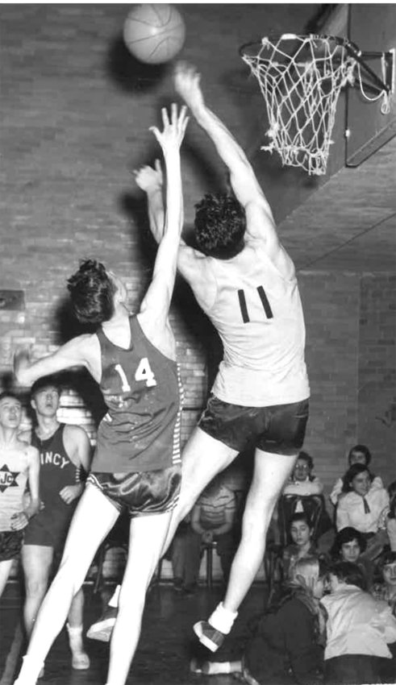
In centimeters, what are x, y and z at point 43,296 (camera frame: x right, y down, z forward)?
(-198, -59, 1249)

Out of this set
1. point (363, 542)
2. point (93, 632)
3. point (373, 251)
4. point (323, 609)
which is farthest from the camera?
point (373, 251)

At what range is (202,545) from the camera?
475 inches

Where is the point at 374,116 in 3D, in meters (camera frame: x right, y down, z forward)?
(1.35, -1.73, 7.45)

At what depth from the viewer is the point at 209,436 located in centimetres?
573

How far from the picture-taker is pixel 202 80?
1264 cm

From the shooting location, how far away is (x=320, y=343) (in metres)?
13.1

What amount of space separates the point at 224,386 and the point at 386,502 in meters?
6.27

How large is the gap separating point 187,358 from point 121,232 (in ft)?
6.06

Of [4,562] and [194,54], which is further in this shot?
[194,54]

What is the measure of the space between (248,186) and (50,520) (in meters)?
3.95

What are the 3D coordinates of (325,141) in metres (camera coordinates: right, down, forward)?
(0.98, -1.55, 7.50)

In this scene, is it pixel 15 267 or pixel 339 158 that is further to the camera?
pixel 15 267

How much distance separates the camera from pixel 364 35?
7.61 metres

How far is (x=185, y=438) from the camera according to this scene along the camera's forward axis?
12.6m

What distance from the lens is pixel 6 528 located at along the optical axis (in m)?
7.92

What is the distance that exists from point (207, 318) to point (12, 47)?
4.26 m

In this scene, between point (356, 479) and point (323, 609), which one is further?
point (356, 479)

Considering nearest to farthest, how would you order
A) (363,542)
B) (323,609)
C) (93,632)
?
1. (93,632)
2. (323,609)
3. (363,542)

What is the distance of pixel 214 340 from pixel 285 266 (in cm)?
725

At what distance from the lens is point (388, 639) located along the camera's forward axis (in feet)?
24.3

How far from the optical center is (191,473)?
572cm

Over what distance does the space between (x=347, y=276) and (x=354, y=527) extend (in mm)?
3553
